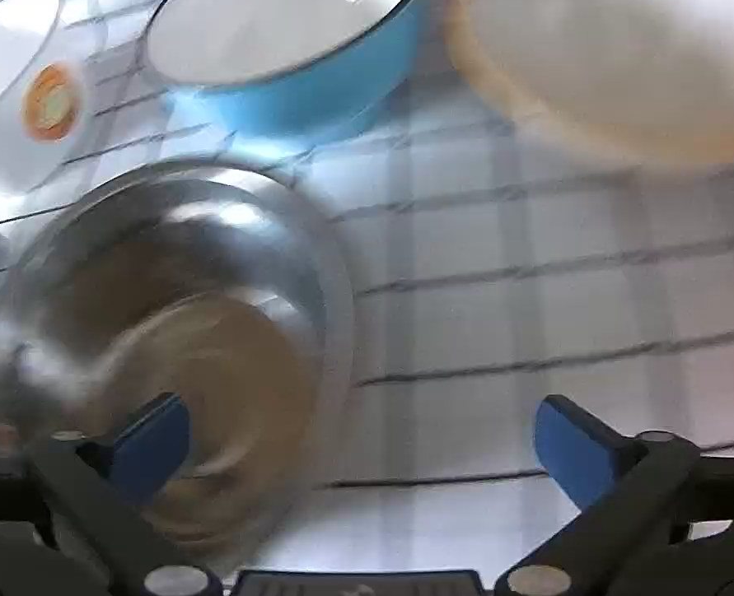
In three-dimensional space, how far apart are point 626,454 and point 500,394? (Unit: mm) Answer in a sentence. I'd say 122 mm.
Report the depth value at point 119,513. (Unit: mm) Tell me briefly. 67 mm or so.
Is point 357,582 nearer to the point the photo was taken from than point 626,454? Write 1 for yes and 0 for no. 1
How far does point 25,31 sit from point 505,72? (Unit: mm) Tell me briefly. About 308 mm.
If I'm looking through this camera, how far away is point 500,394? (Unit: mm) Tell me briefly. Around 208 mm.
